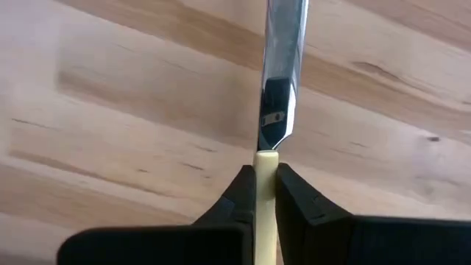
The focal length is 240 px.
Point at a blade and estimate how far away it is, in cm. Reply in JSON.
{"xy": [287, 11], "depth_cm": 9.4}
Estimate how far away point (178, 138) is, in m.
0.141
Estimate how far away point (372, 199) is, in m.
0.160
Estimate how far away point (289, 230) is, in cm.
7.2
